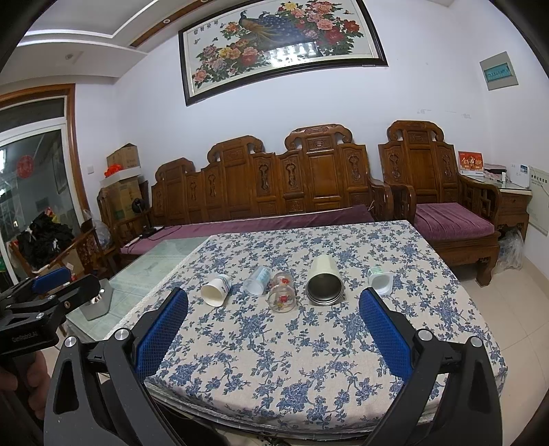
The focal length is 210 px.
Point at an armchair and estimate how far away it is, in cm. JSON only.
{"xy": [452, 209], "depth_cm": 104.3}
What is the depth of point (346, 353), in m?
0.336
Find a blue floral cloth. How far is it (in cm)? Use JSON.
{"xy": [304, 372], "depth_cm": 31.6}
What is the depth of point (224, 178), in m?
1.751
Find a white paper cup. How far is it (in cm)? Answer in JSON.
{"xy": [214, 293], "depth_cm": 53.3}
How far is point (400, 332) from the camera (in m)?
0.070
